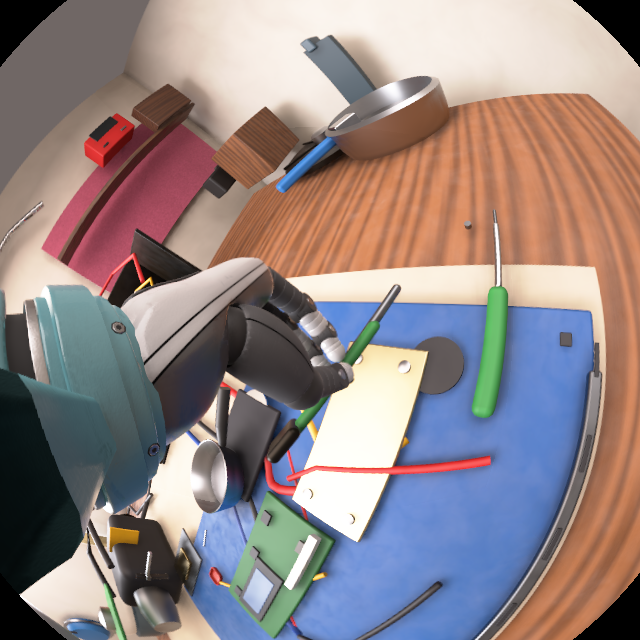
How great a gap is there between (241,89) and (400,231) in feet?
6.161

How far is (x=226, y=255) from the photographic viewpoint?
1.046 metres

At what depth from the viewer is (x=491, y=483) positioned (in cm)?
16.3

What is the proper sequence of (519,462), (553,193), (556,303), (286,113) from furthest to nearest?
1. (286,113)
2. (553,193)
3. (556,303)
4. (519,462)

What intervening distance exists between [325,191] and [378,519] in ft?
2.650

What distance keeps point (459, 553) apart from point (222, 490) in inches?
15.58

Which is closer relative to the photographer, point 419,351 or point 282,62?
point 419,351

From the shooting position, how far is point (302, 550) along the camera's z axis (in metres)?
0.217

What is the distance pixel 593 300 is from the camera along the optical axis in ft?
0.537

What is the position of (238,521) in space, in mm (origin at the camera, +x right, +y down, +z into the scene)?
(-147, 363, 321)

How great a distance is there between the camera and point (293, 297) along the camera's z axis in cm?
15.2

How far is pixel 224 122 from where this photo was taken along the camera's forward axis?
1.526 m

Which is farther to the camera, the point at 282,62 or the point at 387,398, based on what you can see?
the point at 282,62

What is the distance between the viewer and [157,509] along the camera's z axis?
555 millimetres

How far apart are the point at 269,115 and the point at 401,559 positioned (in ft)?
6.408

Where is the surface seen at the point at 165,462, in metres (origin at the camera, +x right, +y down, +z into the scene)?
(-0.533, 0.491, 0.631)

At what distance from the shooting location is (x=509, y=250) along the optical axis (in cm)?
27.2

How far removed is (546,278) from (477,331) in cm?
13.2

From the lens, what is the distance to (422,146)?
1.663 feet

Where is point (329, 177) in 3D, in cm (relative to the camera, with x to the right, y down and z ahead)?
(3.2, -48.8, 74.4)

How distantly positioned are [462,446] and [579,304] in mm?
226

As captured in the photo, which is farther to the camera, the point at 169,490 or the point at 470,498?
the point at 169,490

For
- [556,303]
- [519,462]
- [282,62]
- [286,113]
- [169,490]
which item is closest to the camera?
[519,462]
